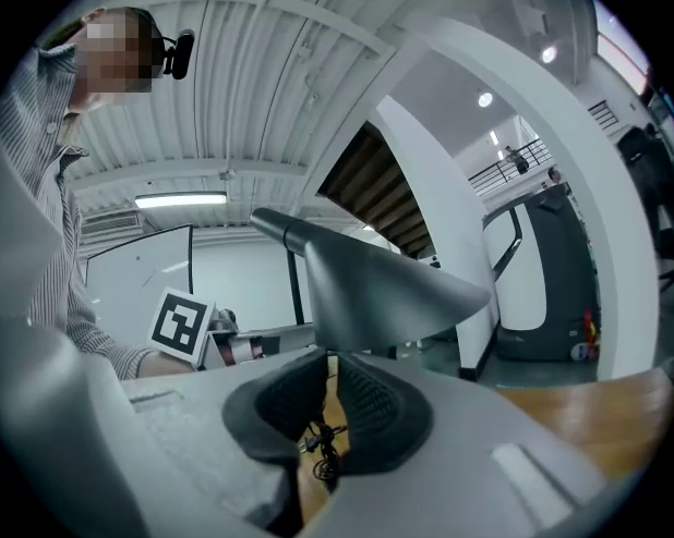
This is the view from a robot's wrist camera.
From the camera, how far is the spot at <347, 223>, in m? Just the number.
3.55
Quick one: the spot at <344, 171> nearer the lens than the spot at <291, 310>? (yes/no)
Yes.
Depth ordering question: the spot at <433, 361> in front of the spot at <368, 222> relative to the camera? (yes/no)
Yes.
